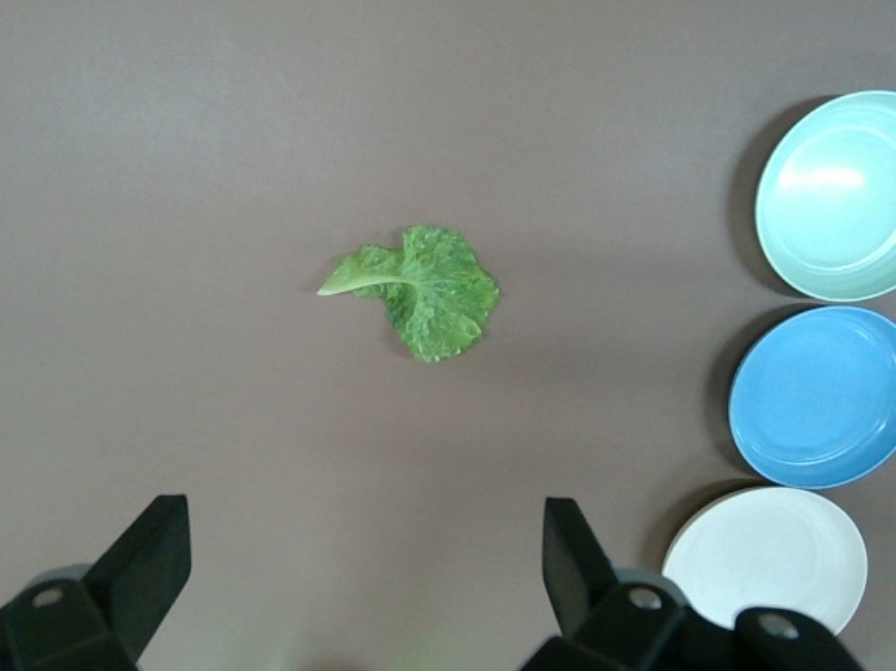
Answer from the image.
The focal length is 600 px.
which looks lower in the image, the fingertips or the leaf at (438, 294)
the fingertips
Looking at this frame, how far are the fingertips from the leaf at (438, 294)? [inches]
17.0 in
